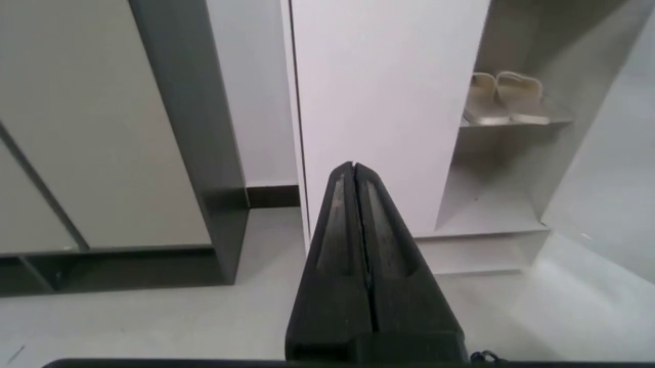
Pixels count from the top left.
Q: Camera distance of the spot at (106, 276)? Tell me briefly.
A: About 0.707 meters from the camera.
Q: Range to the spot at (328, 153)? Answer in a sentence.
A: It's 0.512 meters away.
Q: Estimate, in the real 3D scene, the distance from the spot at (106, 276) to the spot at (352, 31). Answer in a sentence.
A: The distance is about 0.681 meters.
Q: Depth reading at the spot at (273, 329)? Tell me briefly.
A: Roughly 0.655 meters from the viewpoint.
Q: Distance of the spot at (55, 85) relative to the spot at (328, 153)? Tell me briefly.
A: Roughly 0.367 meters in a straight line.
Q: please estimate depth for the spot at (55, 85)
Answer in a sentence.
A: It's about 0.438 meters away.
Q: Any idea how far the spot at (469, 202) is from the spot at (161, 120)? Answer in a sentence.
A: The distance is about 0.582 meters.
